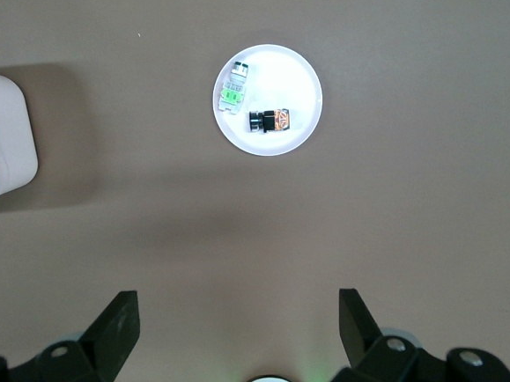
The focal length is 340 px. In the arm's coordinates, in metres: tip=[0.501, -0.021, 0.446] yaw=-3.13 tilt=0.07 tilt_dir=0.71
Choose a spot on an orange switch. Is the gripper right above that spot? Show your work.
Orange switch: pixel (271, 120)
Where the gripper would land: (265, 164)
Offset right in the image ≈ 0.011 m
Offset up in the image ≈ 0.079 m
Image right, in the arm's axes = (cos(yaw), sin(yaw)) = (cos(-3.13), sin(-3.13)) = (-1.000, -0.012)
Image up, in the arm's axes = (-sin(yaw), cos(yaw)) = (0.012, -1.000)
Move = offset right · image right + offset up · image up = 0.011 · (-1.000, -0.012) + 0.079 · (0.012, -1.000) = (-0.010, -0.079) m
Goal = tip + move = (0.501, -0.021) + (-0.010, -0.079) = (0.491, -0.100) m
Length of the move = √((-0.010)² + (-0.079)²) = 0.080 m
Lined up (within 0.02 m)? 0.080 ≥ 0.02, so no
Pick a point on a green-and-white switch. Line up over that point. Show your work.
Green-and-white switch: pixel (234, 92)
Where the gripper would land: (265, 164)
Offset right in the image ≈ -0.050 m
Offset up in the image ≈ 0.125 m
Image right, in the arm's axes = (cos(yaw), sin(yaw)) = (cos(-3.13), sin(-3.13)) = (-1.000, -0.012)
Image up, in the arm's axes = (-sin(yaw), cos(yaw)) = (0.012, -1.000)
Move = offset right · image right + offset up · image up = -0.050 · (-1.000, -0.012) + 0.125 · (0.012, -1.000) = (0.052, -0.124) m
Goal = tip + move = (0.501, -0.021) + (0.052, -0.124) = (0.553, -0.145) m
Length of the move = √(0.052² + (-0.124)²) = 0.134 m
Already lined up (within 0.02 m)? 0.134 ≥ 0.02, so no
